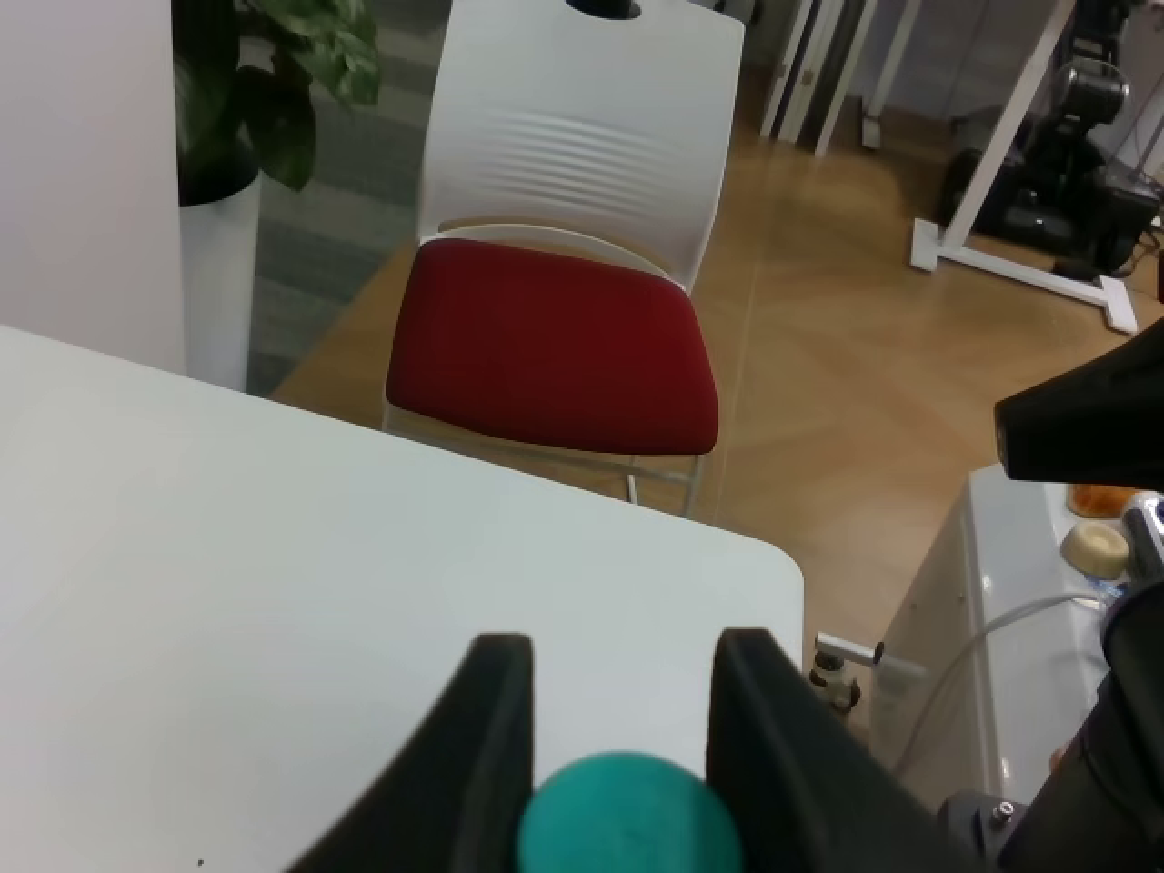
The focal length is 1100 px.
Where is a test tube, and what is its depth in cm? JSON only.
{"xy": [628, 824], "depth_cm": 10.2}
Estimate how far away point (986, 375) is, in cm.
247.8
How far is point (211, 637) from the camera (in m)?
0.51
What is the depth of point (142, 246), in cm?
92.7
